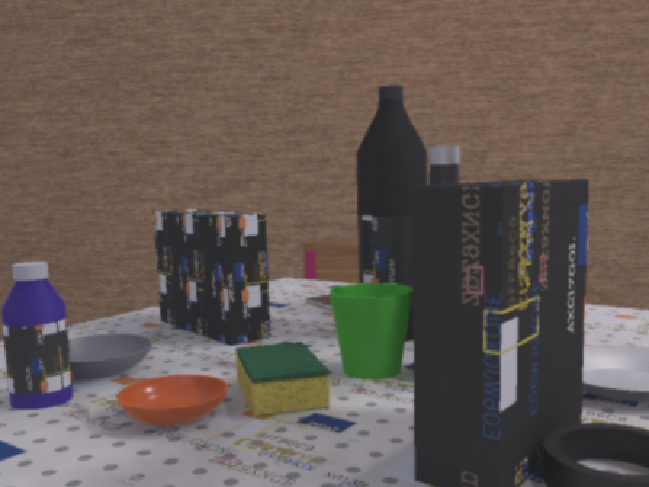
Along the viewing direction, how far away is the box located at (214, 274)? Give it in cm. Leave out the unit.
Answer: 83.7
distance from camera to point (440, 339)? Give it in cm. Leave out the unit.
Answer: 42.5
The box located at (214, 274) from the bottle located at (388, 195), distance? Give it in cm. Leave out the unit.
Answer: 23.7
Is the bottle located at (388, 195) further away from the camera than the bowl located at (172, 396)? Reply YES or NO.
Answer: YES
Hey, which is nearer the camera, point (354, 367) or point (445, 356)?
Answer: point (445, 356)
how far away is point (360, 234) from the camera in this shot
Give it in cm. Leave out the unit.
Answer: 83.4
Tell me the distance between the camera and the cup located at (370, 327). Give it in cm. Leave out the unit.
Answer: 65.9
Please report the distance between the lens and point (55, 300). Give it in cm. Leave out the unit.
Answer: 62.3
